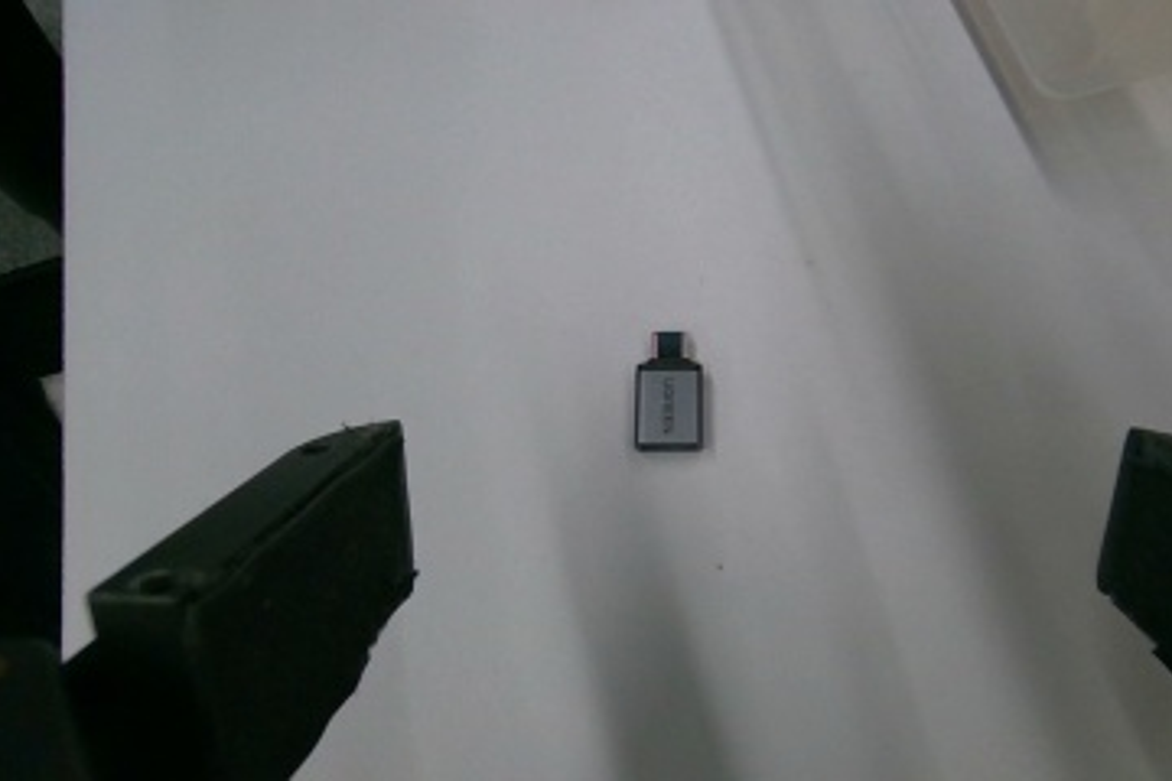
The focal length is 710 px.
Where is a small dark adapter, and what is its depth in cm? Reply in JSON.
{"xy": [672, 372], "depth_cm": 15.3}
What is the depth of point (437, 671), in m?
0.141
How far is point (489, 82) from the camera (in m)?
0.187
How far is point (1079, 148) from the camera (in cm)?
17.7
